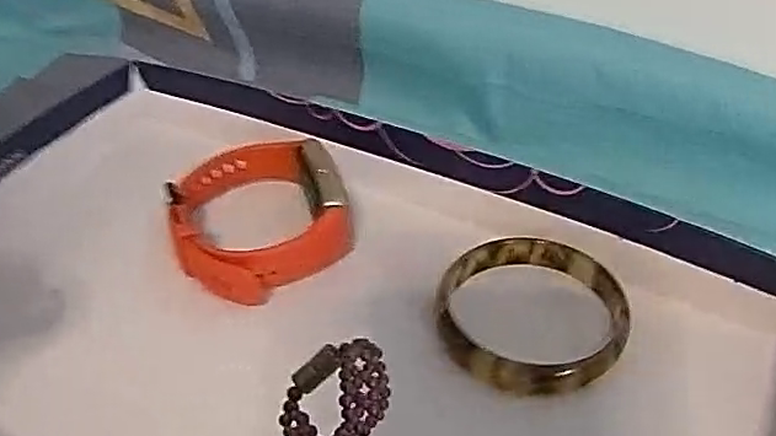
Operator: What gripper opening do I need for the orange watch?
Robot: Probably around 6.0 centimeters.
